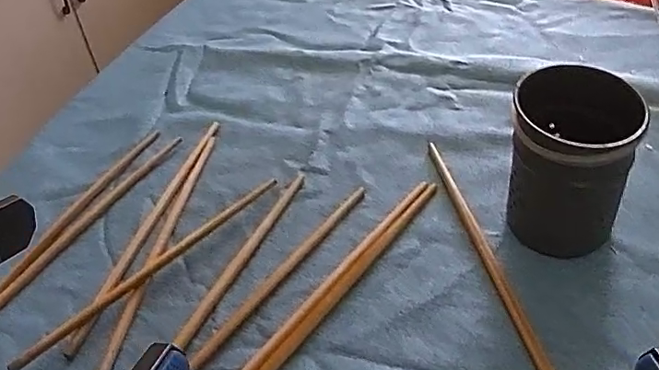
Suppose the left side of the image were blacked out. Would the dark cup be hidden? no
To slide the dark cup toward the centre of the photo, which side of it should I push, left or right? right
